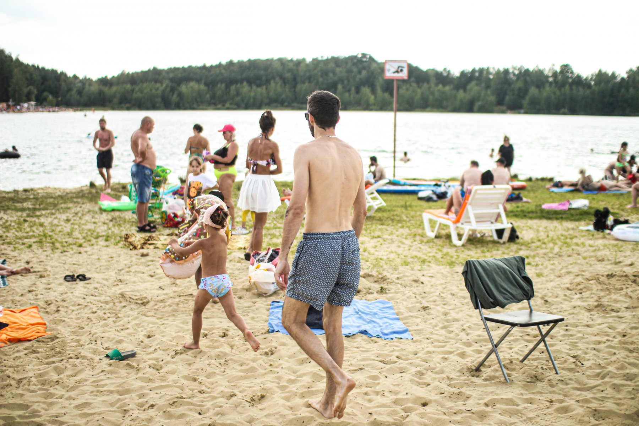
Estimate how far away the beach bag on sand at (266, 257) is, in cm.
556.6
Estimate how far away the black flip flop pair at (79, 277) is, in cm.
565.2
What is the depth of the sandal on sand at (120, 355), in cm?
378.1
